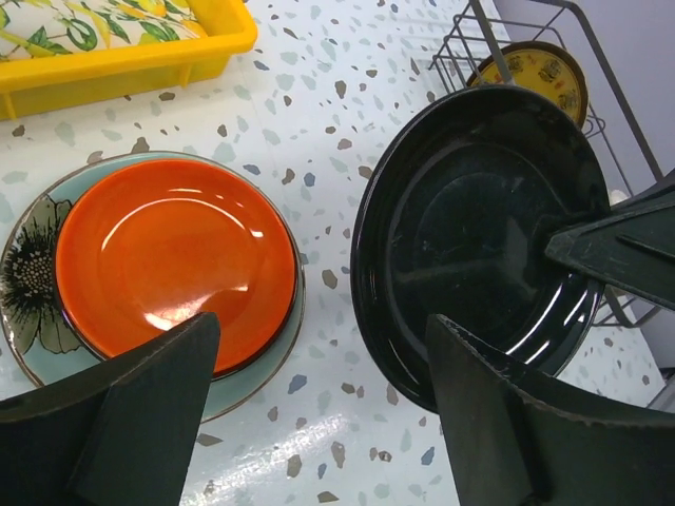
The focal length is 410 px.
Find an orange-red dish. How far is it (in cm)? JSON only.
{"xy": [172, 239], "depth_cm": 28.7}
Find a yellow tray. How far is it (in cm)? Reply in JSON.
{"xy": [38, 84], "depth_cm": 25.0}
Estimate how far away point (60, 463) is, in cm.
6.5
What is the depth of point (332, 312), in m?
0.37
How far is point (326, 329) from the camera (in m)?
0.36
